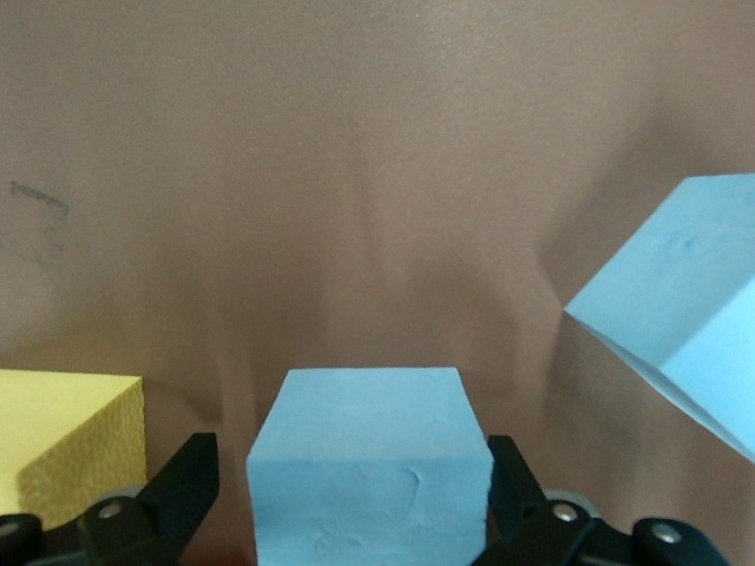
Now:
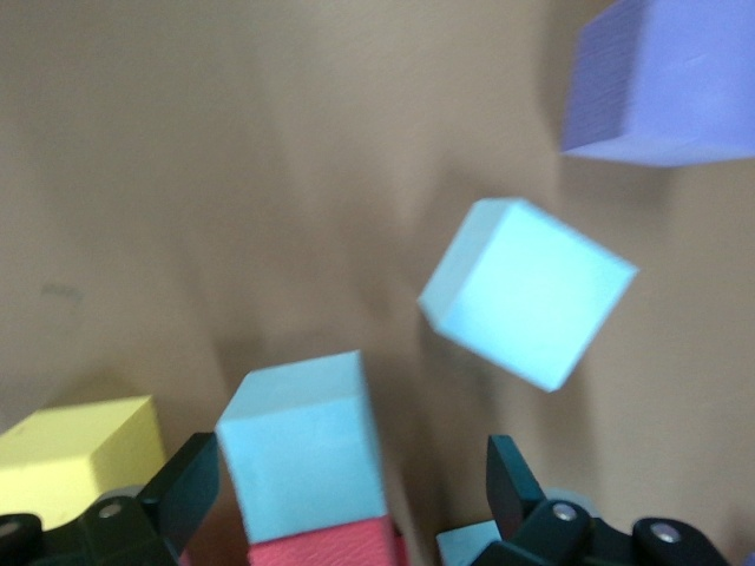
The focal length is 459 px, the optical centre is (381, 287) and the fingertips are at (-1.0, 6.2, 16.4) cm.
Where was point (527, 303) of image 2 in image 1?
out of view
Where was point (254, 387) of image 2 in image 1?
[304, 397]
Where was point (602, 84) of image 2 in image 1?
out of view
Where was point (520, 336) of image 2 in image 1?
out of view
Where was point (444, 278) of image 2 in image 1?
[631, 282]
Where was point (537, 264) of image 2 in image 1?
out of view
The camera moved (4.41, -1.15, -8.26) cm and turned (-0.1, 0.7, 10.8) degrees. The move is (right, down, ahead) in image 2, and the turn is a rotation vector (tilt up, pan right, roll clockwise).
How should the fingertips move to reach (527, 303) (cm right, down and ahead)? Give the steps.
Match in image 1: out of view, so can't triangulate
Depth by eye ≈ 18.8 cm
Right of the camera = (x - centre x) * depth / focal length = (527 - 381) * 18.8 / 459 = 6.0 cm
Down from the camera = (y - centre y) * depth / focal length = (303 - 287) * 18.8 / 459 = 0.7 cm
From the fingertips = (right, down, depth) - fingertips = (6.0, 0.7, 18.8) - (-1.0, 6.2, 16.4) = (7.0, -5.5, 2.4) cm
Between the fingers? no
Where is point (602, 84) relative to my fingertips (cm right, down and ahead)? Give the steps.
Match in image 1: out of view, so can't triangulate
Depth by eye ≈ 20.0 cm
Right of the camera ≈ 9.7 cm
Down from the camera ≈ -9.0 cm
From the fingertips = (right, down, depth) - fingertips = (9.7, -9.0, 20.0) - (-1.0, 6.2, 16.4) = (10.7, -15.2, 3.6) cm
Between the fingers? no
